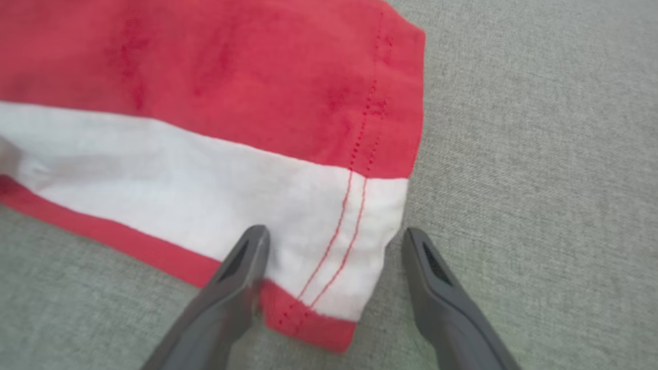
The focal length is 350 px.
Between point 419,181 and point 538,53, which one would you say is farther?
point 538,53

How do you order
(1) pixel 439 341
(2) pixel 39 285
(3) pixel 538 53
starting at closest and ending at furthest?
(1) pixel 439 341, (2) pixel 39 285, (3) pixel 538 53

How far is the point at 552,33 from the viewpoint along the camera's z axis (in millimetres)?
171

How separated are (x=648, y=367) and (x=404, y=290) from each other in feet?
0.239

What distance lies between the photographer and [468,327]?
7.2cm

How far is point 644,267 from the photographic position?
10.6cm

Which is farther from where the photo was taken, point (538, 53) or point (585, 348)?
point (538, 53)

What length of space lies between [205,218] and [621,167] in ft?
0.496

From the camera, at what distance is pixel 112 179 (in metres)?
0.109

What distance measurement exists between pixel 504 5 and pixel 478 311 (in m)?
0.176

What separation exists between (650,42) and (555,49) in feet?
0.211

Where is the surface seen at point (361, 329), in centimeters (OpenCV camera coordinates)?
(0.9, 4.1, 9.7)

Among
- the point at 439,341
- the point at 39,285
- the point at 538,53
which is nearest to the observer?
the point at 439,341

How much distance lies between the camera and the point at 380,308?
0.099 metres

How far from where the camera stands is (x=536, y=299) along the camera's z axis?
0.101 meters

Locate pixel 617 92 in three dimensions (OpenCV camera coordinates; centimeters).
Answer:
(13.0, -4.2, 14.8)

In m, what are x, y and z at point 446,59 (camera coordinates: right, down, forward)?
(0.052, -0.056, 0.151)

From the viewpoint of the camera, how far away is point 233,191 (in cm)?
10.5

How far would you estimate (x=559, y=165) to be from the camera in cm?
12.4

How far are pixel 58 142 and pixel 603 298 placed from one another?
0.555 feet

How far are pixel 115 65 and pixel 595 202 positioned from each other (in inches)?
6.47

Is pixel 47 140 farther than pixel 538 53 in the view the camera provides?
No

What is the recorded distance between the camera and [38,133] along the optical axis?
99mm
